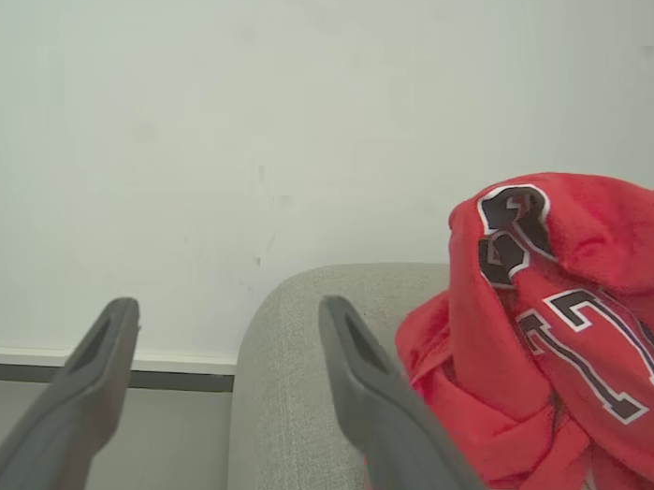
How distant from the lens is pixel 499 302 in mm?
232

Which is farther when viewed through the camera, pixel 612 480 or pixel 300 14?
pixel 300 14

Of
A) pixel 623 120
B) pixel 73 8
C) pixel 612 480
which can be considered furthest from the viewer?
pixel 623 120

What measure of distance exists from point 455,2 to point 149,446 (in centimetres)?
67.5

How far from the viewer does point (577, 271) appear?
231 millimetres

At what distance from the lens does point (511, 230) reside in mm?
239

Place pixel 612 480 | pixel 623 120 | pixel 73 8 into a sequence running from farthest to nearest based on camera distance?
1. pixel 623 120
2. pixel 73 8
3. pixel 612 480

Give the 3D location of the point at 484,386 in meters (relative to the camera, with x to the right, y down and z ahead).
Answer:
(0.074, 0.068, 0.229)

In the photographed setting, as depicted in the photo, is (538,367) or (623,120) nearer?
(538,367)

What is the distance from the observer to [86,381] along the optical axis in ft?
0.257

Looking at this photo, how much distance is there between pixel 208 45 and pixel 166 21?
0.050 meters

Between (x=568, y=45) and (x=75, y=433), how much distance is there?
0.594m

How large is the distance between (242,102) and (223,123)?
1.30 inches

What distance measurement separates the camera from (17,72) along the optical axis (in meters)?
0.488

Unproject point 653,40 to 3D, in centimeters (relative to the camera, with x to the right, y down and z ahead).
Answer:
(32.6, -20.4, 53.8)

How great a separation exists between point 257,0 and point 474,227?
1.260 feet

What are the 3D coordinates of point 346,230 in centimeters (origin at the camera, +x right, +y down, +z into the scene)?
(2.3, -1.8, 61.2)

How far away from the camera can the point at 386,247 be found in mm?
627

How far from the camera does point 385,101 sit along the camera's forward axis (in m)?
0.546

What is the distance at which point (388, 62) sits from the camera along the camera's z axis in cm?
52.9

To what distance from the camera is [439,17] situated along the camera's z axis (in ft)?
1.686

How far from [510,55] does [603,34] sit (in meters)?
0.091
